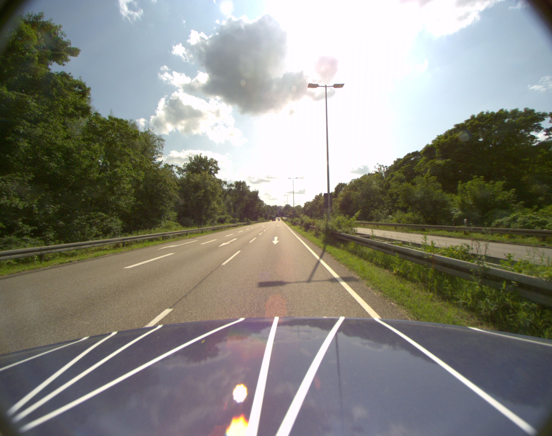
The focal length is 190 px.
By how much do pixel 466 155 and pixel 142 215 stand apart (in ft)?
141

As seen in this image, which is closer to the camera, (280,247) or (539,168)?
(280,247)

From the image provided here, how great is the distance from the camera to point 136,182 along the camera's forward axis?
20.0 metres

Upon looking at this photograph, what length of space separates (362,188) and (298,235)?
35.1 m

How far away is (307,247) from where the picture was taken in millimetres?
10721

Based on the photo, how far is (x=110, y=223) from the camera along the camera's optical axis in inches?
606

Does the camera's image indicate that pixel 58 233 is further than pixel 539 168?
No

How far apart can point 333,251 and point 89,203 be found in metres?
17.3

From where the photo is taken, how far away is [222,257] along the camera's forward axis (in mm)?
8917

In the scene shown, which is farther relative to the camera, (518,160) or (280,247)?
(518,160)

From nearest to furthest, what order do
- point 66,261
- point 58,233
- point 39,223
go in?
point 66,261 < point 39,223 < point 58,233

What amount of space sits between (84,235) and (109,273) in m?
9.04

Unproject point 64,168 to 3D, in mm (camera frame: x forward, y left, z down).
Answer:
(12271, 13474, -3268)

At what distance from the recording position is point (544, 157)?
2433cm

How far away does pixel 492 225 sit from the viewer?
15.3 meters

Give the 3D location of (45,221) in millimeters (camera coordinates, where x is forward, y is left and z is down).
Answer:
(10672, 12780, 48)

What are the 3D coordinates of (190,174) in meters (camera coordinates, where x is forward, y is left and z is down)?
(30.46, 13.67, -7.10)

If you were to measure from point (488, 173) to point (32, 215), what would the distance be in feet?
172

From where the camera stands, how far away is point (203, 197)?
2982 cm

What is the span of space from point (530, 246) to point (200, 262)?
1619cm

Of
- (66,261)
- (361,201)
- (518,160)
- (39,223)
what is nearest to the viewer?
(66,261)

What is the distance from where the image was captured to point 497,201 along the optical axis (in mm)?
16359

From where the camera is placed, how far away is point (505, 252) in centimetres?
870
